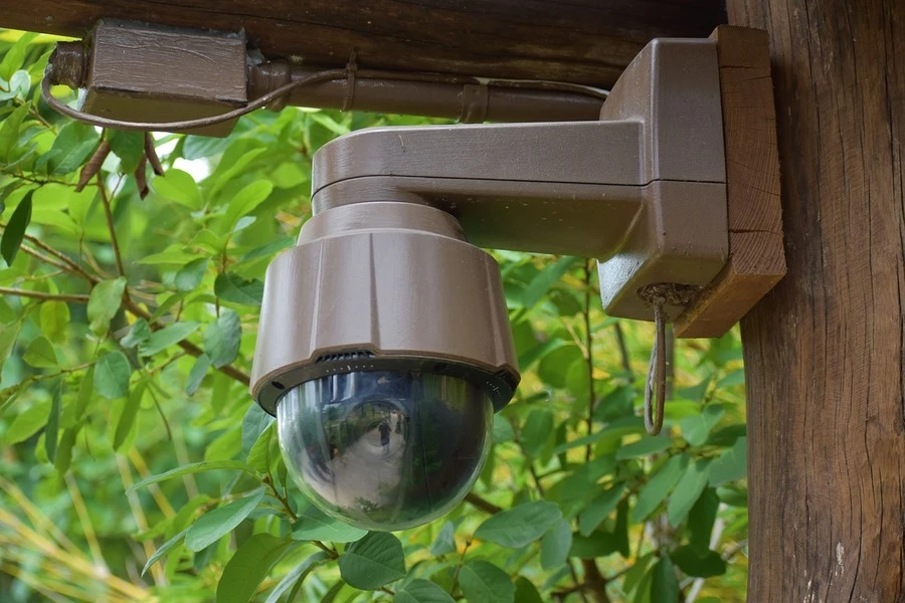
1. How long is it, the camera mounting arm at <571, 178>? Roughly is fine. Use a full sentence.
The longest side of the camera mounting arm at <571, 178> is approximately 310 mm.
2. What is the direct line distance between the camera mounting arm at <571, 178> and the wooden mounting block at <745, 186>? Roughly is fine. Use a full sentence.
The distance from the camera mounting arm at <571, 178> to the wooden mounting block at <745, 186> is 132 mm.
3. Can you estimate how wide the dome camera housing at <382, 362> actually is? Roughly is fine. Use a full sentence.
To fit around the dome camera housing at <382, 362>, the fingers should spread 181 mm.
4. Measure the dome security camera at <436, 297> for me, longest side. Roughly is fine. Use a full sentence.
The longest visible dimension of the dome security camera at <436, 297> is 411 mm.
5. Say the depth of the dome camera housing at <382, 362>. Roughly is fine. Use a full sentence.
The estimated depth of the dome camera housing at <382, 362> from the camera is 1075 mm.
